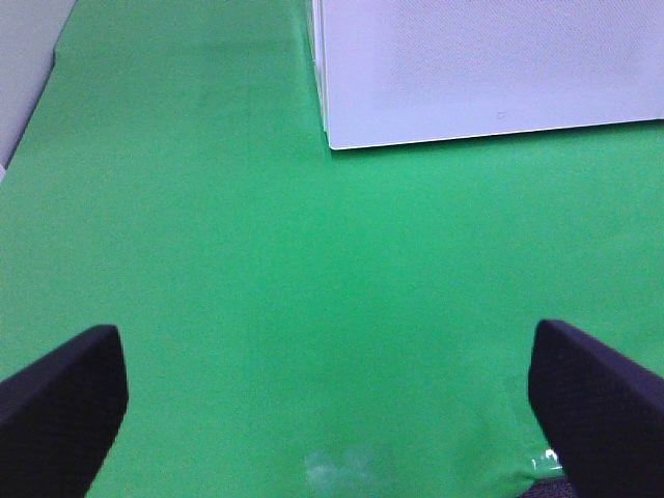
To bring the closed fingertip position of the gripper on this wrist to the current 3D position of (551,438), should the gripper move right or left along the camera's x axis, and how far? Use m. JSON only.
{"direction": "right", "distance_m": 0.049}

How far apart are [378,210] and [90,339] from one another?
15.86 inches

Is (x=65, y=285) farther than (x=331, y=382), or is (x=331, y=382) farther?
(x=65, y=285)

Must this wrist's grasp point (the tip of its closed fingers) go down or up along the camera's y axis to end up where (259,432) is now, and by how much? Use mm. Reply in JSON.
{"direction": "down", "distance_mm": 115}

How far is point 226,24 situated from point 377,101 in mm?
353

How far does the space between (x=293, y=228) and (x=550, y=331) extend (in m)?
0.382

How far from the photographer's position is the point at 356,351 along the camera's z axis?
402mm

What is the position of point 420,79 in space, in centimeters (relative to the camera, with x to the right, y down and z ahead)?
(8.4, -13.7, 47.9)

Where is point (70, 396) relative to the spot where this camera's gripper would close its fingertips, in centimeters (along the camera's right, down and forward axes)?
(-4.8, 0.0, -2.4)

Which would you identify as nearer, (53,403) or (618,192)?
(53,403)

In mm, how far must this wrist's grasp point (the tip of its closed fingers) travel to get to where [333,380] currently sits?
280

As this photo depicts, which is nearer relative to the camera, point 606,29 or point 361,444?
point 361,444

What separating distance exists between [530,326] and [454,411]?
0.097 meters

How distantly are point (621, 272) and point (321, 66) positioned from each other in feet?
1.052

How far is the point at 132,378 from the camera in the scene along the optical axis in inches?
15.63

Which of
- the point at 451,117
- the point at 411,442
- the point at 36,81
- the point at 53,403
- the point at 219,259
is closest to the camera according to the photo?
the point at 53,403

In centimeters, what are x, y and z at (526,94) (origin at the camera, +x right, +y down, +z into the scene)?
(19.4, -13.0, 51.0)

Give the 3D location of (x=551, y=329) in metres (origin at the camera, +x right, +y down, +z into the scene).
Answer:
(0.048, 0.022, 0.113)

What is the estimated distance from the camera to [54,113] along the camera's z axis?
2.016 ft

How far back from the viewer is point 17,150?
575 mm

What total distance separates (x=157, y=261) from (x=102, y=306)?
0.192 feet

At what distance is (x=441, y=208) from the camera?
494 millimetres

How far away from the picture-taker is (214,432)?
14.47 inches

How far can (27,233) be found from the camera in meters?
0.494

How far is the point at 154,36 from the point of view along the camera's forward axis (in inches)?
28.32

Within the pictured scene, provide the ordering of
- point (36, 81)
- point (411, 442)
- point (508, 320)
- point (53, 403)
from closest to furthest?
point (53, 403)
point (411, 442)
point (508, 320)
point (36, 81)

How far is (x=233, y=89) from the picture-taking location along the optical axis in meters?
0.632
